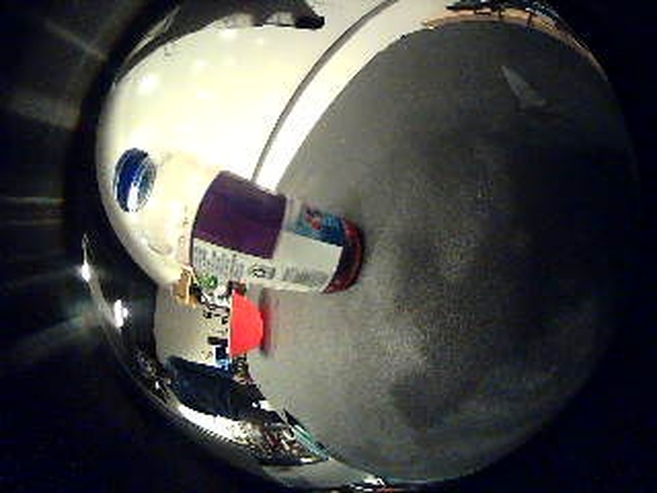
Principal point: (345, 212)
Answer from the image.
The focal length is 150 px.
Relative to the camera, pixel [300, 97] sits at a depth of 58 centimeters.
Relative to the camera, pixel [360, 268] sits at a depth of 11 centimeters.
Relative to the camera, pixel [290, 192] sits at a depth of 43 centimeters.
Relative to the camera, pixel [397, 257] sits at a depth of 9 centimeters.
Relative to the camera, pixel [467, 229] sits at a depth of 7 centimeters.
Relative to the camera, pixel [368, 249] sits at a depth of 11 centimeters.
